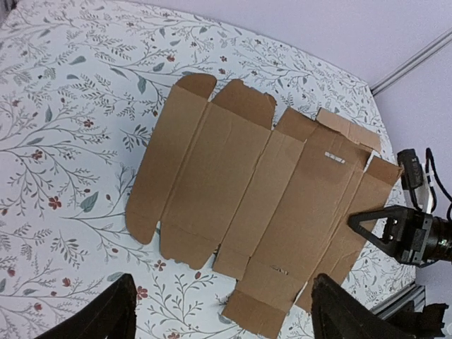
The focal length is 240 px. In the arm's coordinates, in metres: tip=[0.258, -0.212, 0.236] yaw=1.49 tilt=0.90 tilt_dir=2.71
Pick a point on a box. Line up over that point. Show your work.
Box: at (269, 195)
Going straight down, the gripper lands at: (153, 268)
Offset right in the image ≈ 0.123 m
Offset up in the image ≈ 0.093 m
Image right, in the arm's axes = (cos(yaw), sin(yaw)) = (cos(1.49), sin(1.49)) = (0.081, 0.997)
Image up, in the arm's axes = (-sin(yaw), cos(yaw)) = (-0.997, 0.081)
Move = offset right × image right + offset up × image up = 0.123 × (0.081, 0.997) + 0.093 × (-0.997, 0.081) = (-0.083, 0.130) m
Goal = tip + move = (0.258, -0.212) + (-0.083, 0.130) = (0.175, -0.082) m
Length of the move = √((-0.083)² + 0.130²) = 0.154 m
Lined up already (within 0.02 m)? 0.154 ≥ 0.02, so no
